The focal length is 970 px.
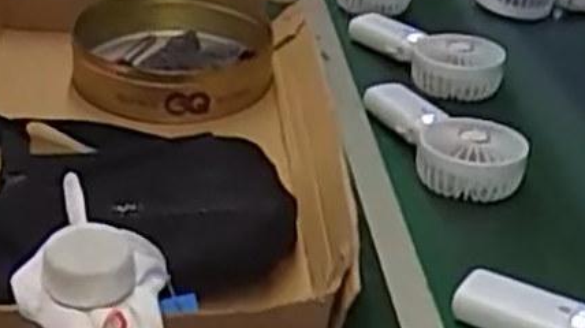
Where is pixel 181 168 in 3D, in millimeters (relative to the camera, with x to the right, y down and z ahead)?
(-80, 3, 689)

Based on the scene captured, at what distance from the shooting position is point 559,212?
0.868 meters

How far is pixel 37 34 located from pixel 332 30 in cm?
30.4

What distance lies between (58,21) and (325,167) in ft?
1.156

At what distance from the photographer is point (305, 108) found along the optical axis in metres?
0.851

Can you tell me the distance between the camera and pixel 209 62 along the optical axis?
2.792 feet

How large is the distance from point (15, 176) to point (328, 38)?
15.18 inches

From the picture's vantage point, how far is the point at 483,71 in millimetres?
920

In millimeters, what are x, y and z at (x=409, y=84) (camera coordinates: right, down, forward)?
(109, -75, 922)

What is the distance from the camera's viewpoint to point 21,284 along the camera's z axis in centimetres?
44.9

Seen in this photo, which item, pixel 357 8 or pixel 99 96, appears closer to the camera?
pixel 99 96

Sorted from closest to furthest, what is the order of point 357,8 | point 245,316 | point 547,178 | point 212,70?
point 245,316
point 212,70
point 547,178
point 357,8

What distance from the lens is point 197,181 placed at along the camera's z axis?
67.9cm

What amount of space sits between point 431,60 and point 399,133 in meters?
0.111

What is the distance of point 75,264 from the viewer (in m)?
0.441

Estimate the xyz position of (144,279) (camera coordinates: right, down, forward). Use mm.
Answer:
(-72, 56, 467)

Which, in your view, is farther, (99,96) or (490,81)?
(490,81)

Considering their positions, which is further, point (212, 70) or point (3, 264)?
point (212, 70)

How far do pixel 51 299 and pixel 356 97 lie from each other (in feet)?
1.679

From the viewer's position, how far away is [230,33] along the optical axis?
36.81 inches

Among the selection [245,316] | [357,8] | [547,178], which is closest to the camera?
[245,316]

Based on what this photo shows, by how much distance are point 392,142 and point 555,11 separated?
0.389 meters

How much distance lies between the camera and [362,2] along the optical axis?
1.079 meters
